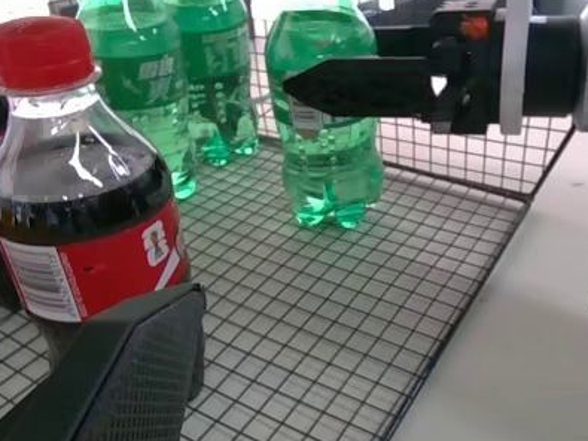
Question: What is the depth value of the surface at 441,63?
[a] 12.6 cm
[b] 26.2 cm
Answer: b

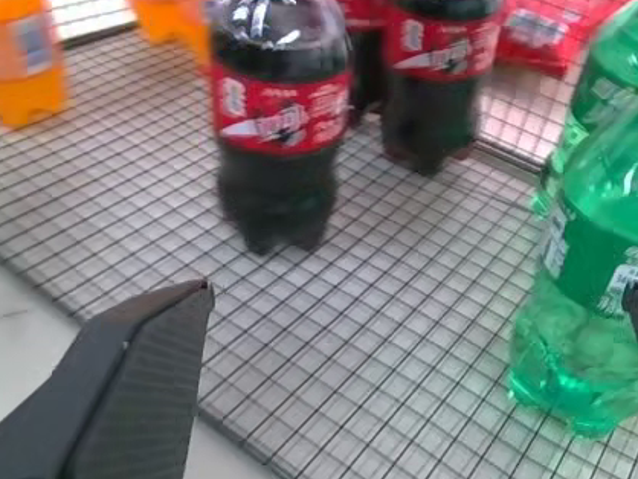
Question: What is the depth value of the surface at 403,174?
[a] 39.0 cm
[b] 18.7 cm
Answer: a

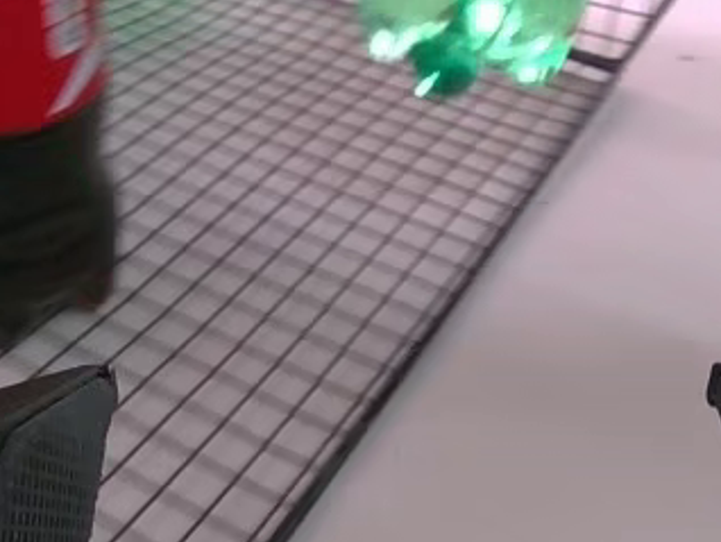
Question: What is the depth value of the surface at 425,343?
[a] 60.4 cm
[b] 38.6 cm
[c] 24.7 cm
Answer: c

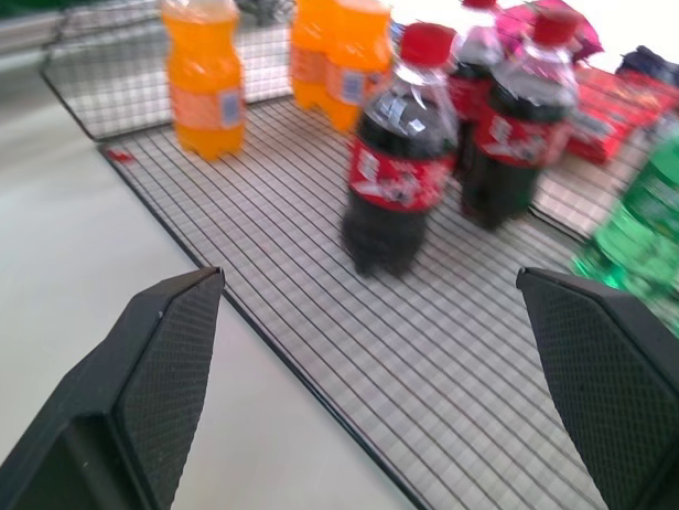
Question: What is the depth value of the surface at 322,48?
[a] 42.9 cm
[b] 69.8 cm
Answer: a

